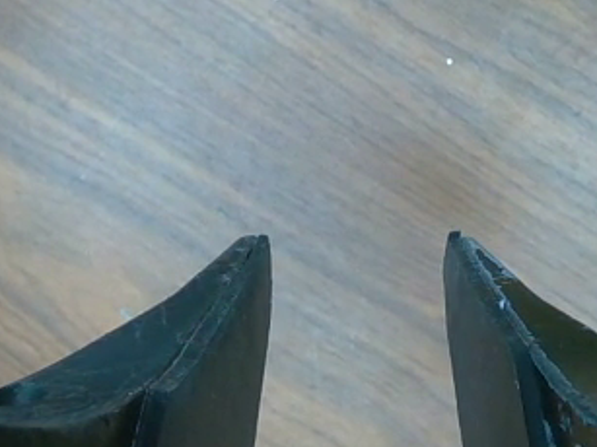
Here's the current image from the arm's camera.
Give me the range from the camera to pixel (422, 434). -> Its depth is about 0.305 m.
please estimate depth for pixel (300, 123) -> Roughly 0.299 m.
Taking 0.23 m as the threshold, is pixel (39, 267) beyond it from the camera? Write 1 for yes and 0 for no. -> 1
